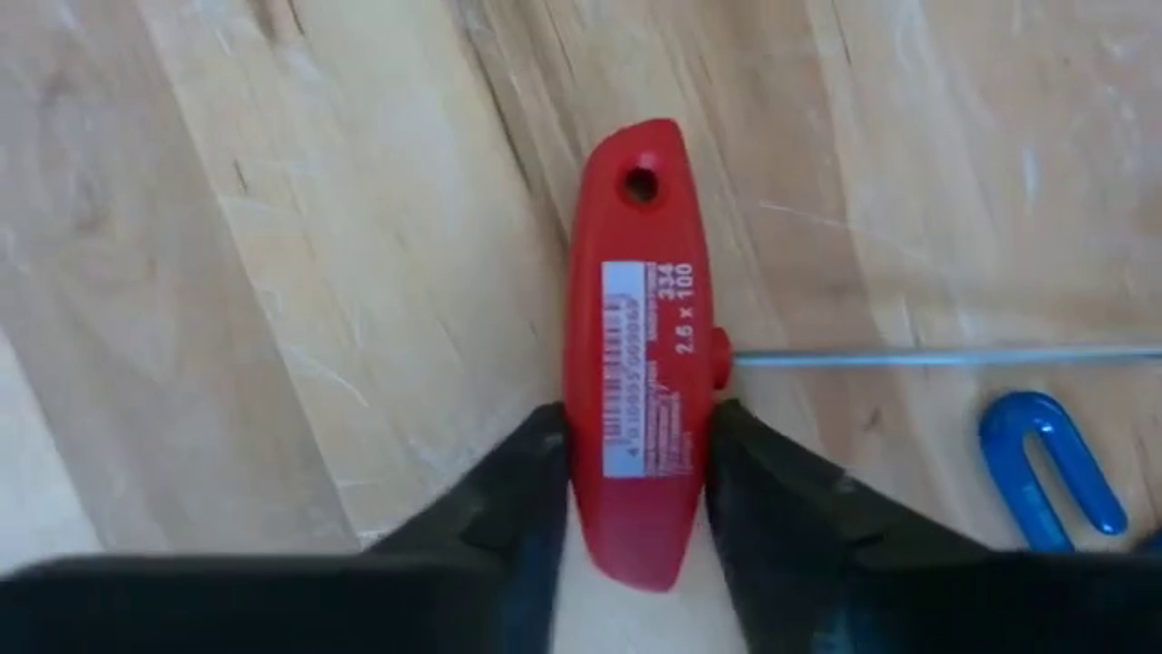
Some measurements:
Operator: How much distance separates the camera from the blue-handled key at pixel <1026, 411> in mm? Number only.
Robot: 99
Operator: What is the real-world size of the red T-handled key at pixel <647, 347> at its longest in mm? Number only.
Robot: 72
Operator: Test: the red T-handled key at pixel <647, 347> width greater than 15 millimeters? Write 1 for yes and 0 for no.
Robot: 1
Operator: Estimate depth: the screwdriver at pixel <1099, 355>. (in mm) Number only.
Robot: 104
